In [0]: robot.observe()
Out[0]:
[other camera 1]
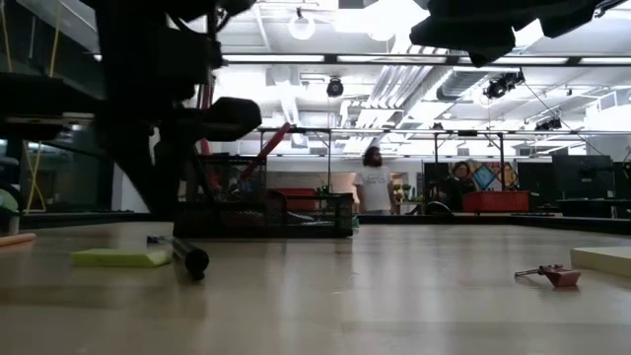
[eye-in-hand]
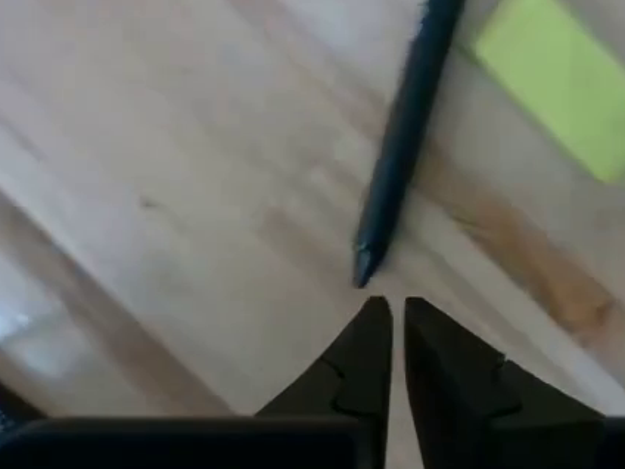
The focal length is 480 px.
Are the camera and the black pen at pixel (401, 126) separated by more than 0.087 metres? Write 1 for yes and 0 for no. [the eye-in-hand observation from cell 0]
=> 1
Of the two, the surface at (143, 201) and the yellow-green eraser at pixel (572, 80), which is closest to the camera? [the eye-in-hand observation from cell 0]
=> The yellow-green eraser at pixel (572, 80)
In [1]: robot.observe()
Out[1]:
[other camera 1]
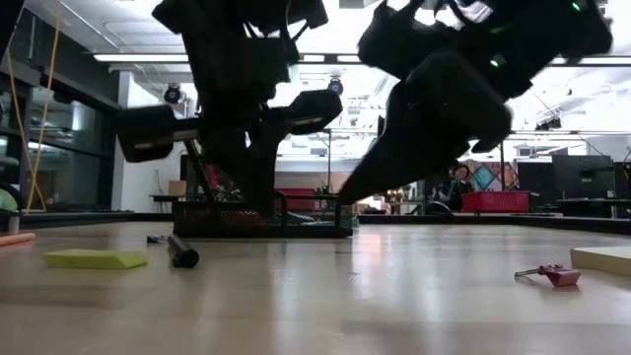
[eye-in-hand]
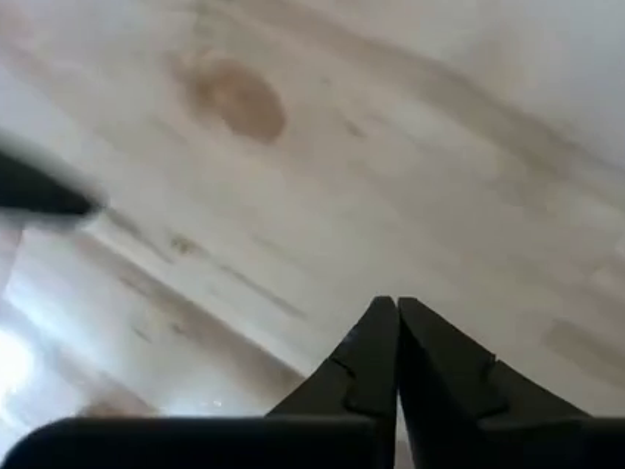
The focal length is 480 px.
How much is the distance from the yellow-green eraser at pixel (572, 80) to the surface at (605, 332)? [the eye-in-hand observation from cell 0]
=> About 0.067 metres
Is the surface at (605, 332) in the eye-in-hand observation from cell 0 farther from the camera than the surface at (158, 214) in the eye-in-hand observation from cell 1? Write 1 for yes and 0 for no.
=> 0
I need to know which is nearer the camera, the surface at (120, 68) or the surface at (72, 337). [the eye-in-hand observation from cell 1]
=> The surface at (120, 68)
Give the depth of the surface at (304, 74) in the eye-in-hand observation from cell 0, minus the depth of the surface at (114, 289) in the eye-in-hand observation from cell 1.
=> -0.042 metres
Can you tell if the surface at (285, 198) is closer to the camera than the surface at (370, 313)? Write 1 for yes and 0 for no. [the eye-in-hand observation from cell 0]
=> 0
